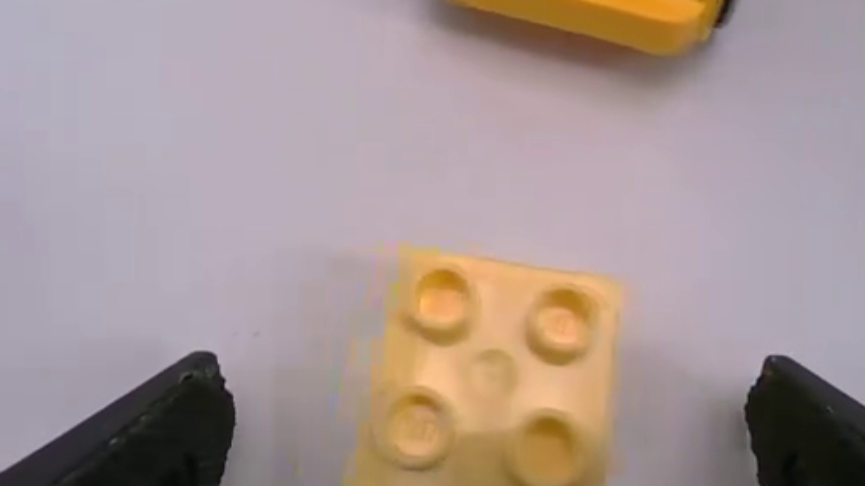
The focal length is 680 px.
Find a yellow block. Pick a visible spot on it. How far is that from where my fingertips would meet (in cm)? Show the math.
Where the fingertips would meet: at (486, 396), depth ~ 9.5 cm
Yellow block: at (481, 455), depth ~ 8.2 cm
Ahead = object depth - fingertip depth = 8.2 - 9.5 = -1.3 cm
Right of the fingertips ~ -0.1 cm
Down from the fingertips ~ 0.3 cm
Distance = sqrt(ahead**2 + right**2 + down**2) = sqrt((-1.3)**2 + (-0.1)**2 + 0.3**2) = 1.3 cm
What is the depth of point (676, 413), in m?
0.104
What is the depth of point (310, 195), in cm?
12.2
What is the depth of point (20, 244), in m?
0.118
